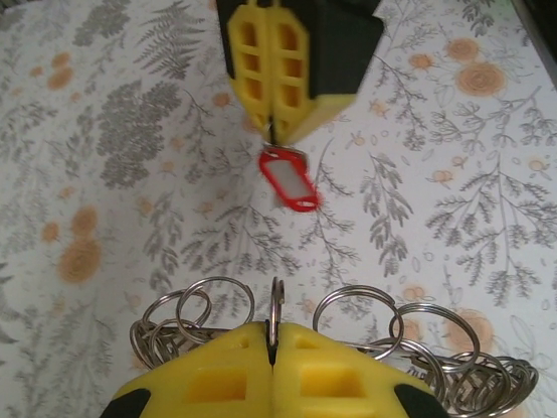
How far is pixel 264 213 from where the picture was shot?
0.34m

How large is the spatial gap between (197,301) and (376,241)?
0.15 metres

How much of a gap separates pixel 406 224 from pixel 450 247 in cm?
3.5

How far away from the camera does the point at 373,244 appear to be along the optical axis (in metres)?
0.30

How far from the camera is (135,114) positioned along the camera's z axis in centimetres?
43.5

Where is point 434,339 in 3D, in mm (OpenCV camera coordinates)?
(103, 86, 263)

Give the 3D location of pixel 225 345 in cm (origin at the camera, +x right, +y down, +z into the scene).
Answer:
(-1.1, 2.8, 7.9)

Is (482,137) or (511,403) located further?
(482,137)

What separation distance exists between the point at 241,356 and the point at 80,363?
11.77 inches

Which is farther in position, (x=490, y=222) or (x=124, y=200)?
(x=124, y=200)

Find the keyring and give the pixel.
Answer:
[276, 298]

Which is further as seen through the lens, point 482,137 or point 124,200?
point 124,200

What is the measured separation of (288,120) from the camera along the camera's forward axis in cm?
17.0

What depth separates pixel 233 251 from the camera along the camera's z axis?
1.074ft

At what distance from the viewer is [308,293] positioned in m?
0.30

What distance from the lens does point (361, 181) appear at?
1.082ft

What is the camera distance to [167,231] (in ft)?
1.16

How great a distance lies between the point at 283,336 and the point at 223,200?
276 mm
